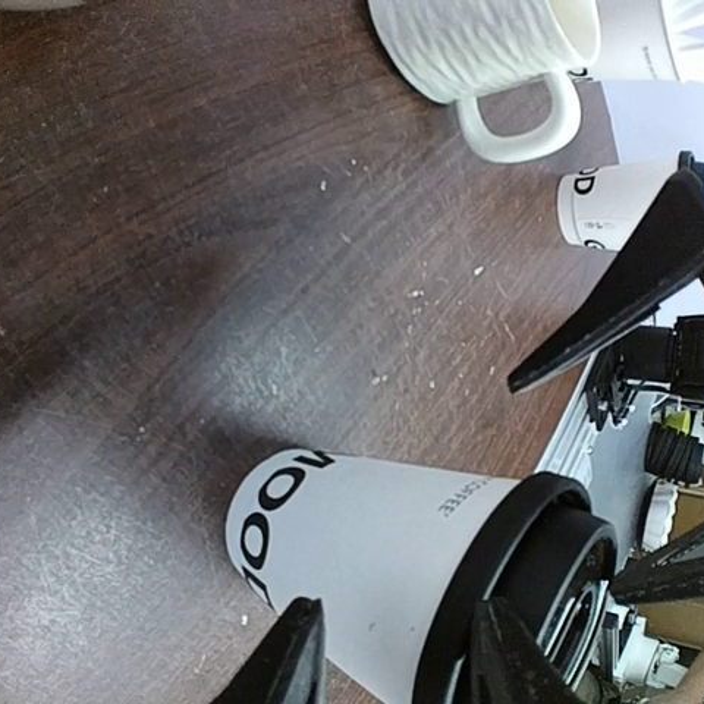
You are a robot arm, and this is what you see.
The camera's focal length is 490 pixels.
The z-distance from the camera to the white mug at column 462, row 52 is 19 cm.
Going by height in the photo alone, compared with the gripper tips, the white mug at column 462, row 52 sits higher.
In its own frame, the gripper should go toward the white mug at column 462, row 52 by 3 cm to the right and 14 cm up.
